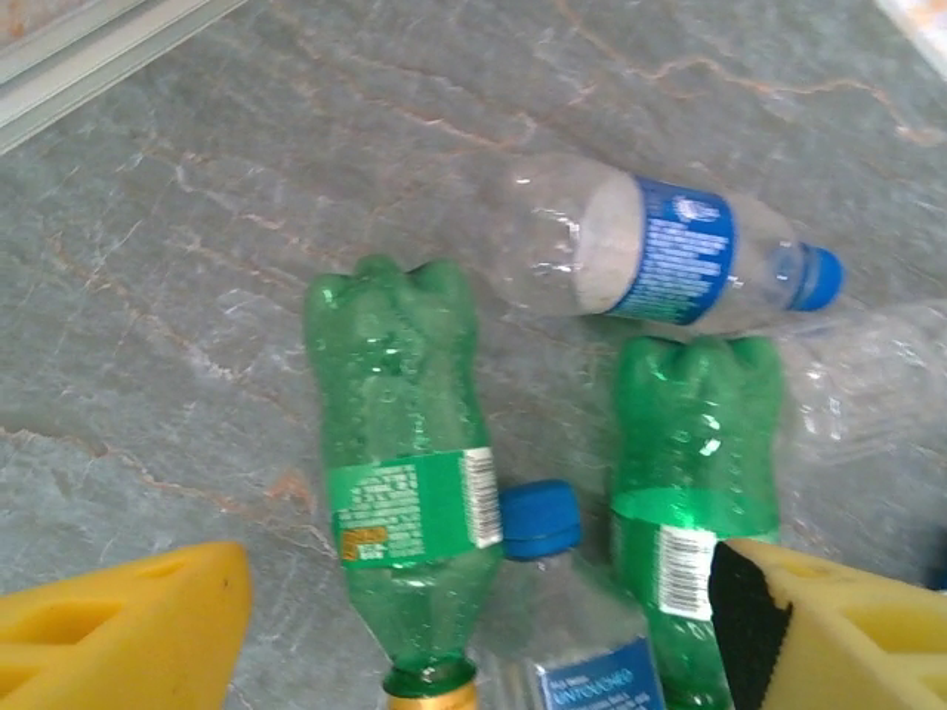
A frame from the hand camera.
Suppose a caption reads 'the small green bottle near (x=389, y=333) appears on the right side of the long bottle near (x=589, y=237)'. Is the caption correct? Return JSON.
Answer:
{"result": "no"}
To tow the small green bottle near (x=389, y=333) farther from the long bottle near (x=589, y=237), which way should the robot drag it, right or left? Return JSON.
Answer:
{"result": "left"}
